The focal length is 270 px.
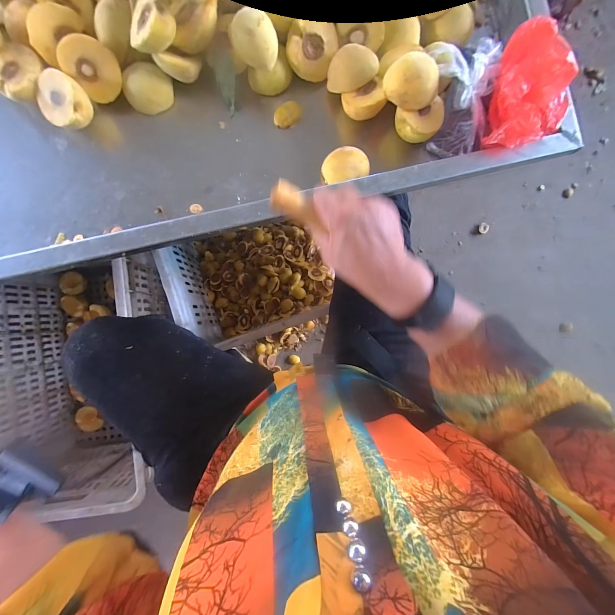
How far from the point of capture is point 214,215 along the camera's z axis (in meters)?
0.326

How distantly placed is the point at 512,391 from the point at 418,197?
2.284 feet

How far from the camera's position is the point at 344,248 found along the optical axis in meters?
0.232

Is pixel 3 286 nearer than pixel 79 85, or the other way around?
pixel 79 85

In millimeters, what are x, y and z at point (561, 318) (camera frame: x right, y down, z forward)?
(739, 31, 771)

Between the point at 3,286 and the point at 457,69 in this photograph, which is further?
the point at 3,286

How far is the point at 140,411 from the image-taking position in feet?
1.138

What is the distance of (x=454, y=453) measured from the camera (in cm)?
23.3

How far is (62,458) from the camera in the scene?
25.95 inches

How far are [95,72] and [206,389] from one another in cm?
44.1

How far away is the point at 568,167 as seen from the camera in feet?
2.563

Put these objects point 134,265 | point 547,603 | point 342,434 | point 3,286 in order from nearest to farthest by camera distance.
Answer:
1. point 547,603
2. point 342,434
3. point 134,265
4. point 3,286

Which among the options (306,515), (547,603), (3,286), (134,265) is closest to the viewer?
(547,603)

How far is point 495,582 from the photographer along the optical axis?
135 mm

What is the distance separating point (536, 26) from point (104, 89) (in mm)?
539

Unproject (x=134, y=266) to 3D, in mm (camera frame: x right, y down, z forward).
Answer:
(-347, -83, 531)

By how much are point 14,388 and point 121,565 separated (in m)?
0.571

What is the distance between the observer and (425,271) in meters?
0.242

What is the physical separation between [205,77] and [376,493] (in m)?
0.527

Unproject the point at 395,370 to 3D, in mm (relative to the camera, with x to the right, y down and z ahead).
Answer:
(127, 91, 382)

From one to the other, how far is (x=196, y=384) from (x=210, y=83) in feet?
1.402

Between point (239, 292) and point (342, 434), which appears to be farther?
point (239, 292)

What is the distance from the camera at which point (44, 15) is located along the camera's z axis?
0.325 metres
